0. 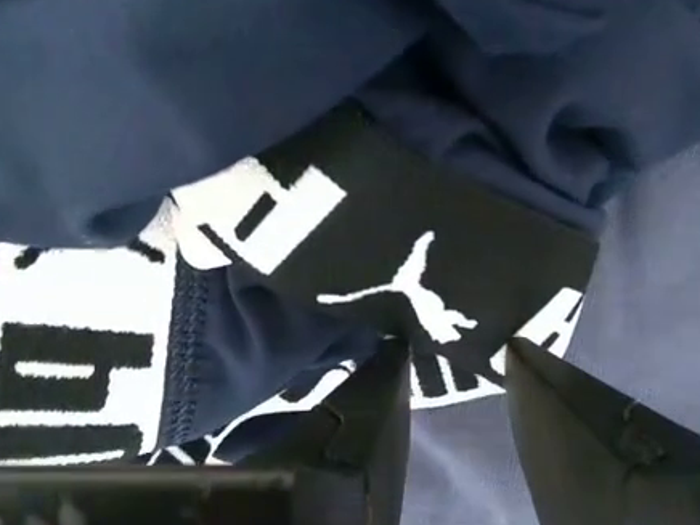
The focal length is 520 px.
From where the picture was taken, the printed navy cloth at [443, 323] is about 3.9 inches away.
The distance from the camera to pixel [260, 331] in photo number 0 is 4.2 inches.
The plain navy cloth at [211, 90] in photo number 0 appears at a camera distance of 3.2 inches.
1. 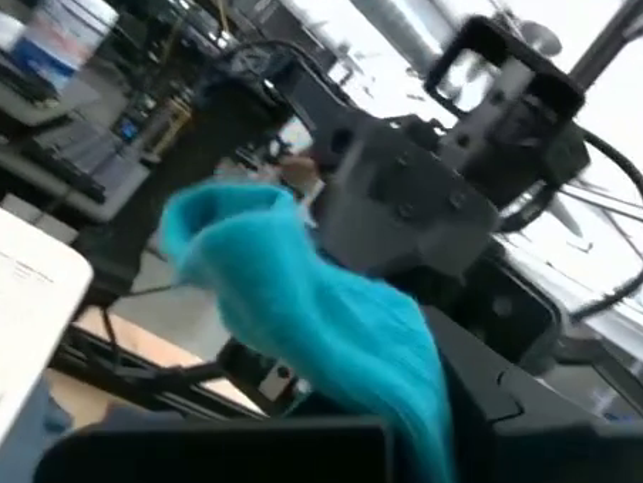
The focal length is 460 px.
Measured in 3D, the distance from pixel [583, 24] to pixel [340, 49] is 95.5 inches.
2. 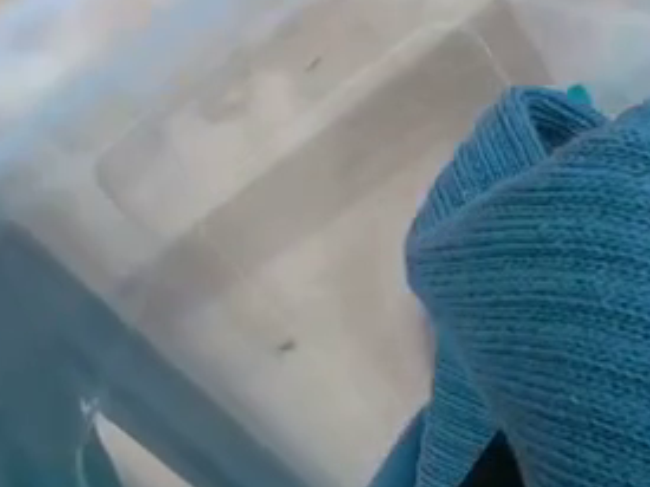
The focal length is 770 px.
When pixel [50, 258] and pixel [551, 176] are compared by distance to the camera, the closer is pixel [551, 176].
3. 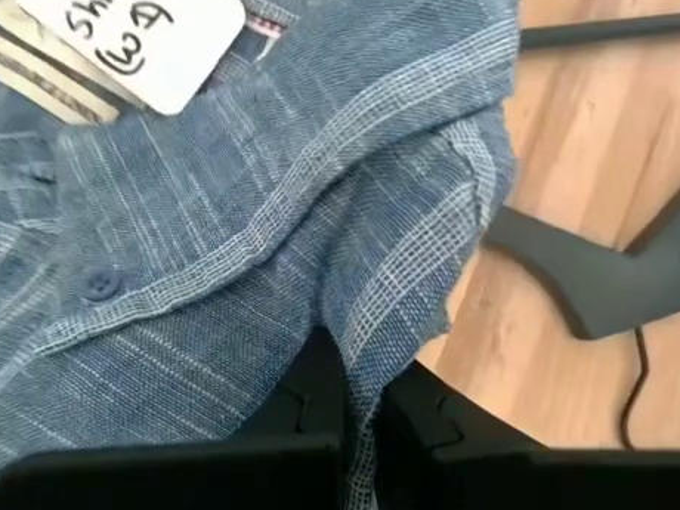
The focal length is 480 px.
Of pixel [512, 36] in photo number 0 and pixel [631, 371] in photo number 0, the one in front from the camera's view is pixel [512, 36] in photo number 0.
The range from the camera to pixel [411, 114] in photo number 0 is 3.5 inches.
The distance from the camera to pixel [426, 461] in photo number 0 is 5.5 inches.
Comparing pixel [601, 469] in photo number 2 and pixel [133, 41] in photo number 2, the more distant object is pixel [133, 41] in photo number 2.
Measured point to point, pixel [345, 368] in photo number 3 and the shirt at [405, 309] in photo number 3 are 0.6 inches apart.
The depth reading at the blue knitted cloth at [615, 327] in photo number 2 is 2.8 inches.
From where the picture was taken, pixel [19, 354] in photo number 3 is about 5.4 inches away.
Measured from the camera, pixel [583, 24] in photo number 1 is 130.7 inches away.
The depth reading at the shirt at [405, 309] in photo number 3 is 3.5 inches.
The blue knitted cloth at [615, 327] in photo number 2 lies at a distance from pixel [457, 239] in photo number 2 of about 0.9 inches.
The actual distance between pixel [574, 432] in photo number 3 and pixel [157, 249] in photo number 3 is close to 8.7 inches.
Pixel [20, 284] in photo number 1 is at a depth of 14.2 inches.
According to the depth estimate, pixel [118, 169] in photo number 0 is 3.4 inches from the camera.
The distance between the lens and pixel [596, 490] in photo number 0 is 2.4 inches.
